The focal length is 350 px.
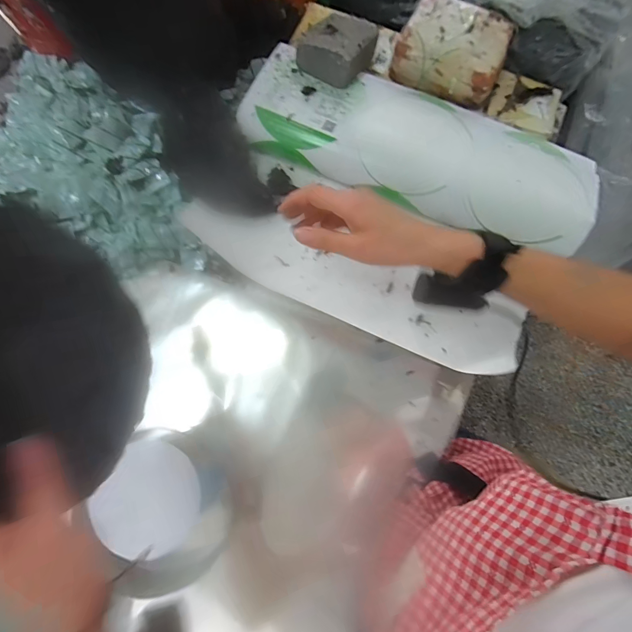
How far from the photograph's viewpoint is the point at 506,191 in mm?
471

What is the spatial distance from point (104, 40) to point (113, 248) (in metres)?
0.239

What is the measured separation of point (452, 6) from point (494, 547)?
641mm

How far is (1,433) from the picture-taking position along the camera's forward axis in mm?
215

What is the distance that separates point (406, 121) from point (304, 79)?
158 millimetres

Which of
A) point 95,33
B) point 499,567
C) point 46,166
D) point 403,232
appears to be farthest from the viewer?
point 46,166

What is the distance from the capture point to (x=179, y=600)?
25.4 centimetres

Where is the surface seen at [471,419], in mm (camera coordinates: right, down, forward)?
(490, 328, 1107)

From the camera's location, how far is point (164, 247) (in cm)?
48.6

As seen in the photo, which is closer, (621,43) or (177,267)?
(177,267)

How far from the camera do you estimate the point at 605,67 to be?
2.225 feet

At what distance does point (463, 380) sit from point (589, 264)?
233 millimetres

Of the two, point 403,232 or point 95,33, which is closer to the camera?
point 403,232

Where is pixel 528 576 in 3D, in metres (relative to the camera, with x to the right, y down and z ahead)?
(0.123, 0.150, 0.203)

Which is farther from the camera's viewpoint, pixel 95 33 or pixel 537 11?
pixel 537 11

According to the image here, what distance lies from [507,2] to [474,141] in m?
0.208

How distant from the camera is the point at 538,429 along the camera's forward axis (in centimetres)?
110.4

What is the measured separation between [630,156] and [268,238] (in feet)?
2.292

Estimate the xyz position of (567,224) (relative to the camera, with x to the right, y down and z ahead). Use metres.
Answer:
(0.320, -0.116, 0.451)

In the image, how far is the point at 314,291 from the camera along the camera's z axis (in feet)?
1.583

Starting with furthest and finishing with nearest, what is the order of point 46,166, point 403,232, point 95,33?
point 46,166 > point 95,33 > point 403,232

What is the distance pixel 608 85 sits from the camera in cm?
69.4

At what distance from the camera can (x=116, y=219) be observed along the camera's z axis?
46.5cm
